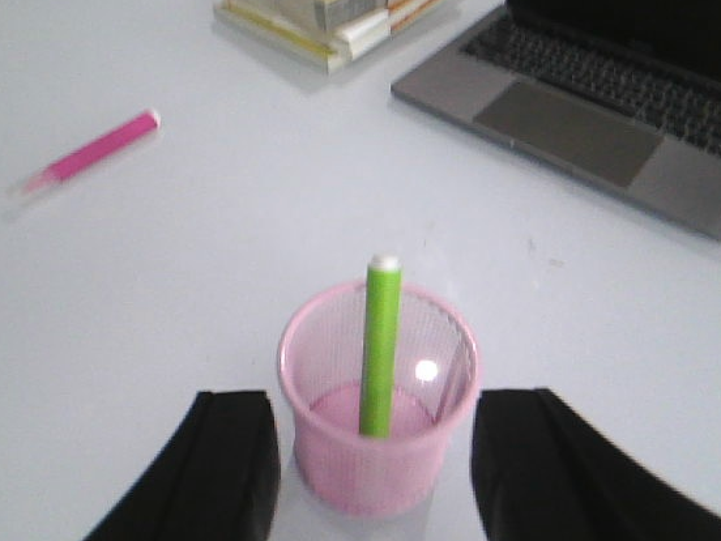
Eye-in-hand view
Prompt: Distance of point (628, 77) from the lens? Use cm.
Response: 61.3 cm

Prompt: Tell me the distance from the camera to point (560, 267). Use cm.
Response: 46.2 cm

Prompt: Point (163, 405) further away than point (224, 447)? (yes/no)
Response: yes

Prompt: distance from camera to point (461, 154)? Use cm.
Response: 53.6 cm

Prompt: Is it the case that point (673, 49) is closer to the camera than point (683, 446)? (yes/no)
Response: no

Prompt: Now find how far point (163, 405) is from point (560, 267). Use cm.
Response: 28.3 cm

Prompt: If you stretched a string from point (628, 77) straight to point (224, 447), how long would it be? Use cm.
Response: 62.1 cm

